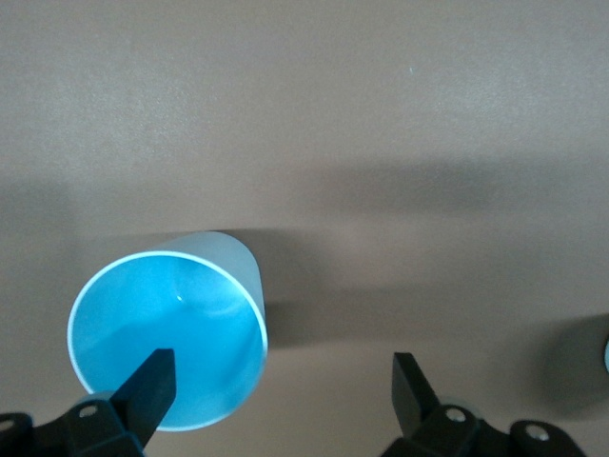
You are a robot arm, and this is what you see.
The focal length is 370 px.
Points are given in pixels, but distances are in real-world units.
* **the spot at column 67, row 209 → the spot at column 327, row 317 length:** 17cm
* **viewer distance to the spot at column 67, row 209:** 21cm
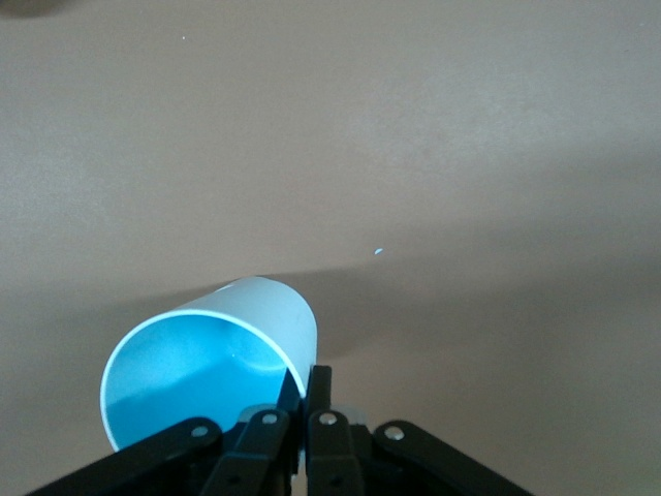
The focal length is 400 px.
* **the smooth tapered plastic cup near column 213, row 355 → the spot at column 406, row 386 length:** 21cm
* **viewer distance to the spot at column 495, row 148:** 34cm
